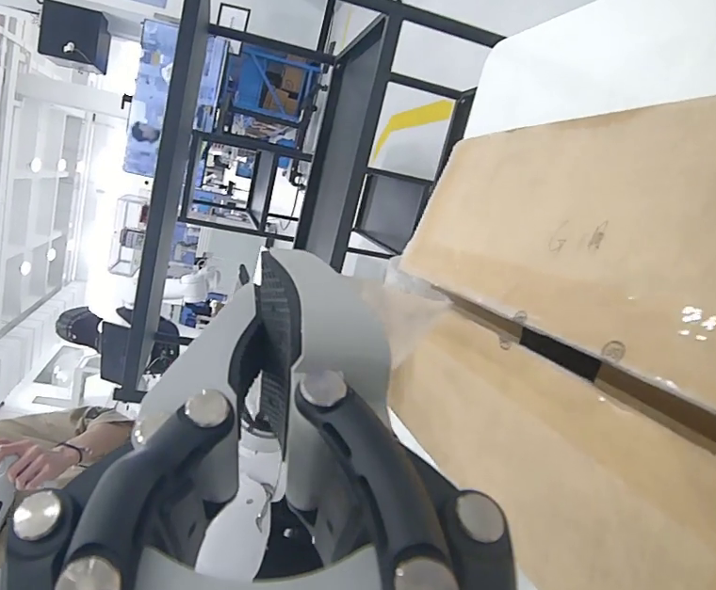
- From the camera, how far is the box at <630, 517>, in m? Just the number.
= 0.207
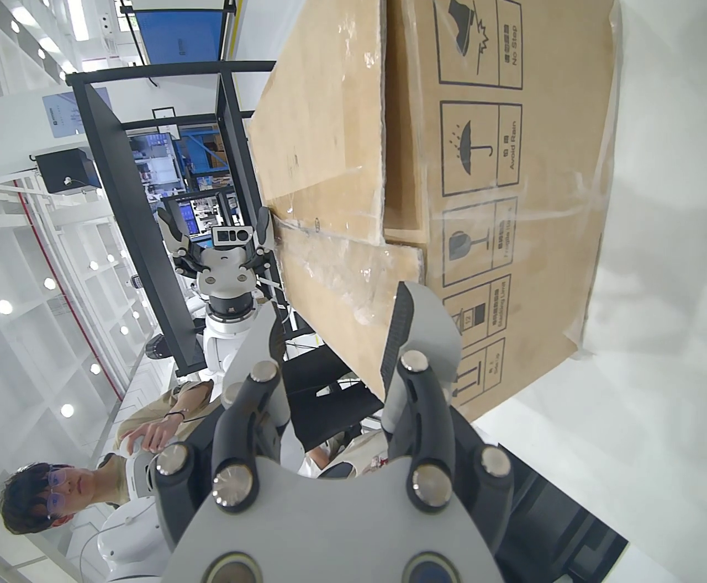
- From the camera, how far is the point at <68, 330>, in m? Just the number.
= 3.716
